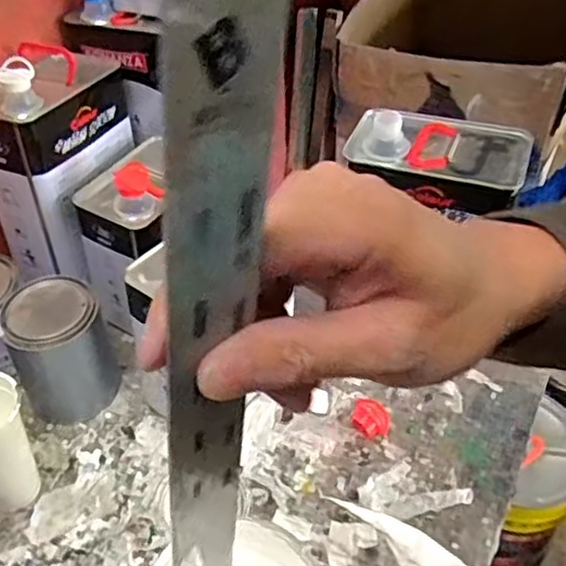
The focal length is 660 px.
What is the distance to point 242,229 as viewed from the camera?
172mm

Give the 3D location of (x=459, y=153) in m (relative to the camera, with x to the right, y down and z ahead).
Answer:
(0.168, -0.126, 0.653)

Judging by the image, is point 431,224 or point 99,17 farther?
point 99,17

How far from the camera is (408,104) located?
1086 millimetres

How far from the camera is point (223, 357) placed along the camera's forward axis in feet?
0.640

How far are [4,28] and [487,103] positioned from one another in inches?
27.80

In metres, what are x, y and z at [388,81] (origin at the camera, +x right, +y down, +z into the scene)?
(0.168, -0.324, 1.067)

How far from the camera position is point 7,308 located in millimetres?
683

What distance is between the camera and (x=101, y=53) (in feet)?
2.550

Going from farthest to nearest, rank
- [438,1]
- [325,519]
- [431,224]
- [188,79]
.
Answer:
[438,1] → [325,519] → [431,224] → [188,79]

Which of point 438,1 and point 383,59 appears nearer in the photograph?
point 383,59

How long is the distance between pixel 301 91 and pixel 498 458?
765 mm

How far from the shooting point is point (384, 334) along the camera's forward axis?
204 mm

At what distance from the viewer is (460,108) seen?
1060 millimetres

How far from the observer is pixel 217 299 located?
18.4 centimetres

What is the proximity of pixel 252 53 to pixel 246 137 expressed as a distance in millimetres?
20

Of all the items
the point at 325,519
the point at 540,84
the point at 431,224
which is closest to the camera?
the point at 431,224

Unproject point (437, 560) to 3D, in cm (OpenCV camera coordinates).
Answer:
(13.4, 24.4, 61.7)

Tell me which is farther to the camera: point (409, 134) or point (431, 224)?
point (409, 134)

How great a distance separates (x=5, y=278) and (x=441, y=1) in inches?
39.92

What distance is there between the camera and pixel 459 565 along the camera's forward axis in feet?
2.001

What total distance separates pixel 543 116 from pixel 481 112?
0.087 m

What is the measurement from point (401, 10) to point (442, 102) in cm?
40.3
